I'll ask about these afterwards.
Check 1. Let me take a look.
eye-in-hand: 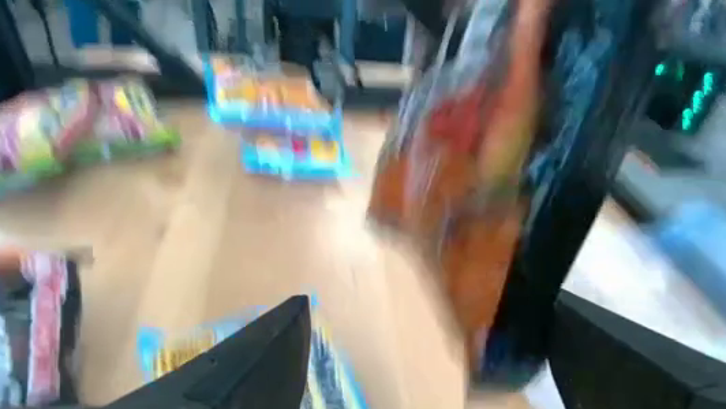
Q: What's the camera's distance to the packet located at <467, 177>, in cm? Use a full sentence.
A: The camera sees the packet located at <467, 177> at a depth of 10.2 cm.
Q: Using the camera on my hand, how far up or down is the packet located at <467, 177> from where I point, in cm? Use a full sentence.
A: Aligning the fingers with the packet located at <467, 177>, as seen in the wrist camera, takes a vertical move of 3.4 cm up.
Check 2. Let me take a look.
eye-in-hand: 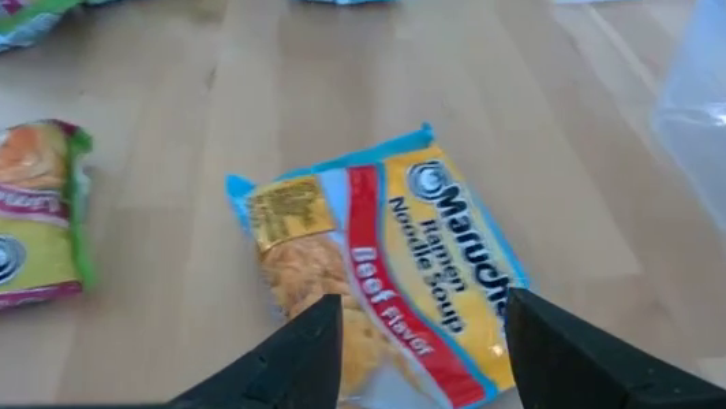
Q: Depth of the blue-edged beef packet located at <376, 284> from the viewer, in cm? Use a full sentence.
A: In this image, the depth of the blue-edged beef packet located at <376, 284> is roughly 17.8 cm.
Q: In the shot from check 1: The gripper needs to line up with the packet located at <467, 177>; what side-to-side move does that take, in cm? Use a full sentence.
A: Centering the tool tip on the packet located at <467, 177> calls for a sideways translation of 1.0 cm right.
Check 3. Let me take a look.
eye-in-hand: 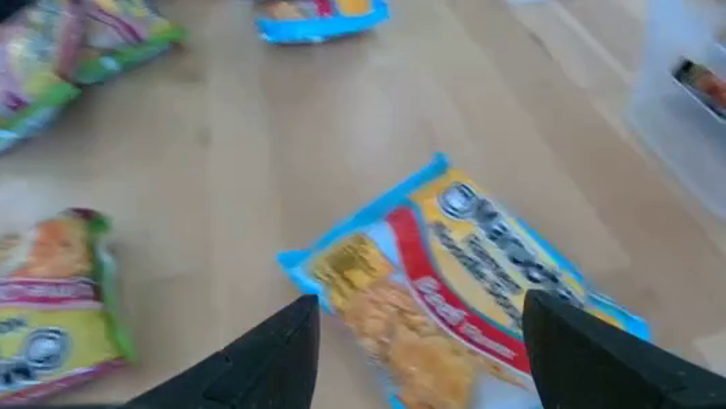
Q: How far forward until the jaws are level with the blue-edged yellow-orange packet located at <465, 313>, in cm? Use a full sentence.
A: Moving straight along its axis, the tool tip reaches the level of the blue-edged yellow-orange packet located at <465, 313> after 8.1 cm.
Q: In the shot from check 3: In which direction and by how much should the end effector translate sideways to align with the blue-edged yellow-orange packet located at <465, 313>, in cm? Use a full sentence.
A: In the left-right direction, the blue-edged yellow-orange packet located at <465, 313> is displaced from the claw by 2.9 cm right.
